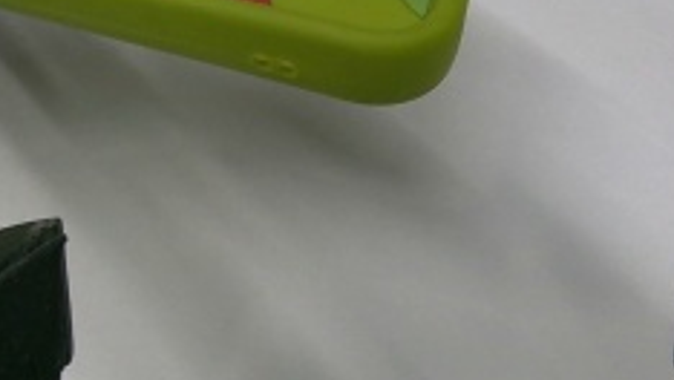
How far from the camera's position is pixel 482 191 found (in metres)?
0.171

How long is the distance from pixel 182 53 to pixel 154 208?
2.75 inches

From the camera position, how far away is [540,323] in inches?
5.97

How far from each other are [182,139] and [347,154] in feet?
0.157

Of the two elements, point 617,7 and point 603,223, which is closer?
point 603,223

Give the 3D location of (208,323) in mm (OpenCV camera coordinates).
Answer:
(-31, 33, 152)

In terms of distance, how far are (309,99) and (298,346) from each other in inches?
2.99

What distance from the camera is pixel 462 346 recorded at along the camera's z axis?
0.149 m

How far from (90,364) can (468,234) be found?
9.9cm

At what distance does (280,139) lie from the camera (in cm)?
18.1

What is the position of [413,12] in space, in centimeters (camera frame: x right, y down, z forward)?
(1.3, -3.0, 10.8)

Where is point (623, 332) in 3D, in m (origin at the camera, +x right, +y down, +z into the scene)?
(0.068, 0.034, 0.151)

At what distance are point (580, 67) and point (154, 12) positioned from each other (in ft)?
0.453

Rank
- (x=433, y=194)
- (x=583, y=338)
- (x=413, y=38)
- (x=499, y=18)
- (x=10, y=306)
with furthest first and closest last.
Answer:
1. (x=499, y=18)
2. (x=433, y=194)
3. (x=583, y=338)
4. (x=413, y=38)
5. (x=10, y=306)

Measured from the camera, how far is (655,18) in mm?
205

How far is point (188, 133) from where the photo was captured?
182 mm

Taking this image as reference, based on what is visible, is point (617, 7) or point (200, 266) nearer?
point (200, 266)

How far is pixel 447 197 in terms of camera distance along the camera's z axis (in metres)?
0.170

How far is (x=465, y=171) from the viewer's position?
6.87 inches

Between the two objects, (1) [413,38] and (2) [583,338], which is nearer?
(1) [413,38]

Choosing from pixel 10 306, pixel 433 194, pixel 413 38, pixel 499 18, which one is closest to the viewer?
pixel 10 306

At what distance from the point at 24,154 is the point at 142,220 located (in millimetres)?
45

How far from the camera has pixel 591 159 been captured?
176 millimetres
